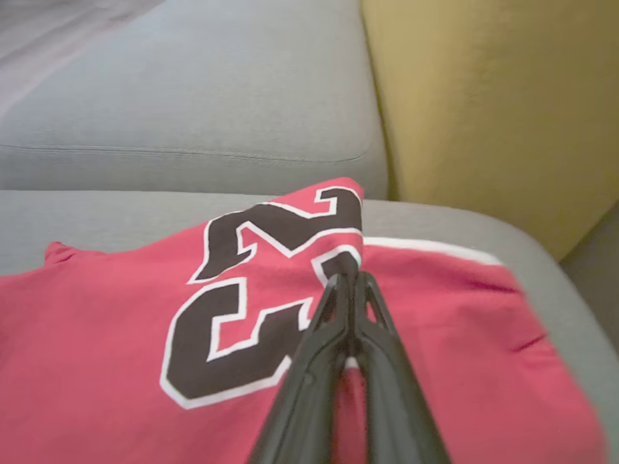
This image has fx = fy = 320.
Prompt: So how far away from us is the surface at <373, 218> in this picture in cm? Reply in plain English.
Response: 29.2 centimeters, roughly.

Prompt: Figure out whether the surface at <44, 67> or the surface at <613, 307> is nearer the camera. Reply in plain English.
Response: The surface at <613, 307> is closest.

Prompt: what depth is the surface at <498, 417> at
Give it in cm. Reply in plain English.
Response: It's roughly 12.9 centimeters from the lens.

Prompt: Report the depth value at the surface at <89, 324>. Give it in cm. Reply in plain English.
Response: I'd say 17.4 centimeters.

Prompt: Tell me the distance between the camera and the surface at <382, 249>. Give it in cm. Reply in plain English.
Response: Roughly 19.5 centimeters from the viewpoint.

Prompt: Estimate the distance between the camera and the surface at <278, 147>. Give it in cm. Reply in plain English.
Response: Somewhere near 41.8 centimeters.

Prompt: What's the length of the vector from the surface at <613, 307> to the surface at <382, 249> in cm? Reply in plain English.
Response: Roughly 47.8 centimeters.

